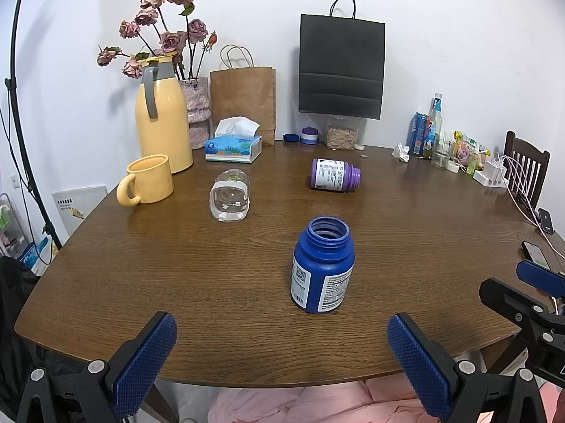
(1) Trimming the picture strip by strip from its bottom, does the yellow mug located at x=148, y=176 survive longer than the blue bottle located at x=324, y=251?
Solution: Yes
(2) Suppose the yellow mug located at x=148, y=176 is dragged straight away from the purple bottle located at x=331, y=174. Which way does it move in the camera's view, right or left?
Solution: Left
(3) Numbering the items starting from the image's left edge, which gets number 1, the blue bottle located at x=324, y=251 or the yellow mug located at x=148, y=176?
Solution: The yellow mug
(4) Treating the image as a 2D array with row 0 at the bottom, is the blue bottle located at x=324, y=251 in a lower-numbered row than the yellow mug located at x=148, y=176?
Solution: Yes
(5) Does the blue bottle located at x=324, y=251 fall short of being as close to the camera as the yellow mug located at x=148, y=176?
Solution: No
